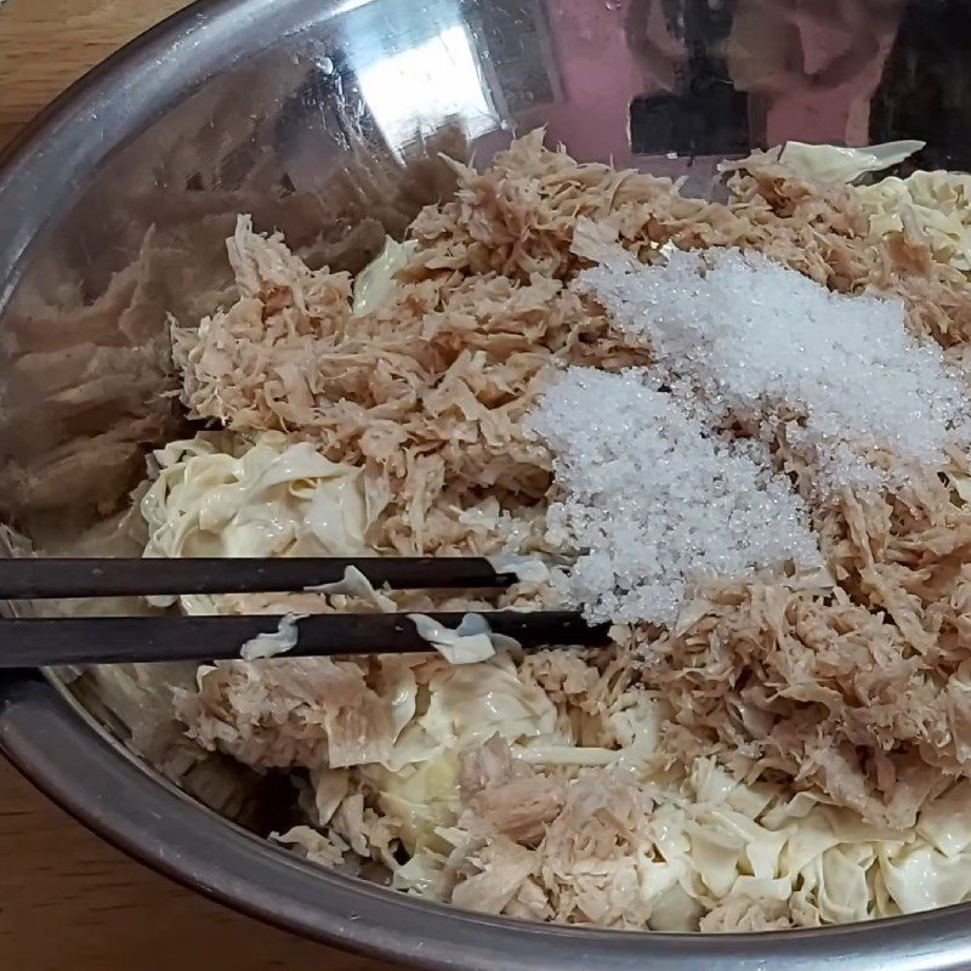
**How long is the pile of white sugar at (656, 497), measured along its longest visible side?**
~6.0 cm.

